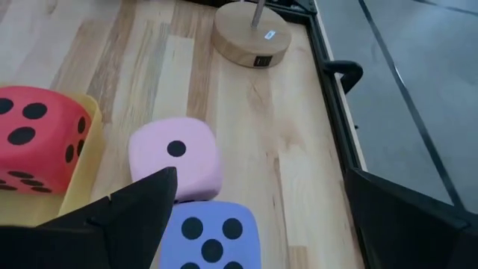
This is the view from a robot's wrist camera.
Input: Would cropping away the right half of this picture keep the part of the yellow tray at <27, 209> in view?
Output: Yes
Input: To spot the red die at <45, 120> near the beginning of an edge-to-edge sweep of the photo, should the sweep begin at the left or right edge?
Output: Left
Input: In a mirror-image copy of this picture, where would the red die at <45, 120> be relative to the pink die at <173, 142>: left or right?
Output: Right
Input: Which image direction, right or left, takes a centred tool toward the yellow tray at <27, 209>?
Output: Left
